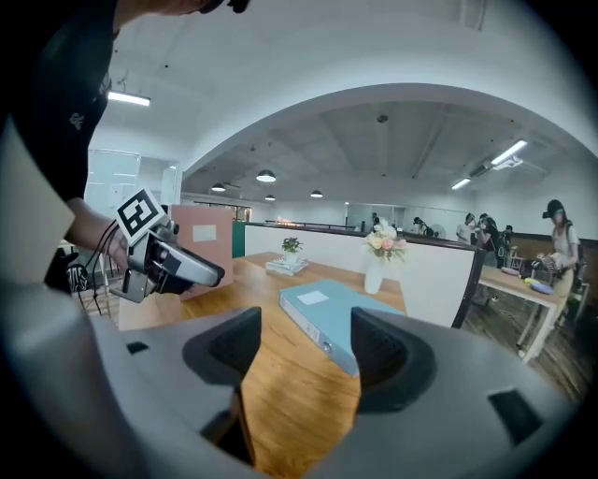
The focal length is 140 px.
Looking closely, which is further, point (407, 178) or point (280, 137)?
point (407, 178)

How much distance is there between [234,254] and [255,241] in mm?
428

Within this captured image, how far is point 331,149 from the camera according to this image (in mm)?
3909

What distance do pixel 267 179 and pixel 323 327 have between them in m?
3.786

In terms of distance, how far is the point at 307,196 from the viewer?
6.455 metres

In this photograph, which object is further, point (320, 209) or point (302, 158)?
point (320, 209)

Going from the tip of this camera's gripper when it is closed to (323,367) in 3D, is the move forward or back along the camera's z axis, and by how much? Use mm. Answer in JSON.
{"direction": "forward", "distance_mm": 124}

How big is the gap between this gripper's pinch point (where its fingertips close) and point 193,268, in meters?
0.143

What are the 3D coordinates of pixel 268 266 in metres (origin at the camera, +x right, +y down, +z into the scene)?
(-0.209, 0.160, 0.769)

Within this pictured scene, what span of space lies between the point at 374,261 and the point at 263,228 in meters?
0.944

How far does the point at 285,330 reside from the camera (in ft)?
1.098

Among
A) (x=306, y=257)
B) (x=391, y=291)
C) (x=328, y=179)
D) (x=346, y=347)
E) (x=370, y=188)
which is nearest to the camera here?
(x=346, y=347)

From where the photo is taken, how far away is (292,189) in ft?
21.854

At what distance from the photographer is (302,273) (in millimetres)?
758

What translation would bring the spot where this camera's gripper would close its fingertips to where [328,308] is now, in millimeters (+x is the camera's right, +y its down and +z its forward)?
(70, 142, 257)

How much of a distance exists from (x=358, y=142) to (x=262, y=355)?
465.7cm

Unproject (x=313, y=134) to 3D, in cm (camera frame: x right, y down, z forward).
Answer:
(20.6, -275.4, 324.4)

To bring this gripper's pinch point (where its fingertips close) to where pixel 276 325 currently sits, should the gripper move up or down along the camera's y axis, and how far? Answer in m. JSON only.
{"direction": "down", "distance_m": 0.190}

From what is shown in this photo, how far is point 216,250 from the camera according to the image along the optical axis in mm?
478

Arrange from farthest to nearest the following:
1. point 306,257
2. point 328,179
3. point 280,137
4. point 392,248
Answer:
point 328,179 > point 280,137 > point 306,257 > point 392,248

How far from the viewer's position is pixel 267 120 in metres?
1.237

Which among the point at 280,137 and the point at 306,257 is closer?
the point at 306,257

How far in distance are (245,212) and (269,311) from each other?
6.950 m

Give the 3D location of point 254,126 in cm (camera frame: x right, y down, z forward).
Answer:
(-59.9, -130.3, 134.4)

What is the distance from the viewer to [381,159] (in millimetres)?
4030

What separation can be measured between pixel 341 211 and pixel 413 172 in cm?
333.0

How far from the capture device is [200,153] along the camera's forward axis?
6.856ft
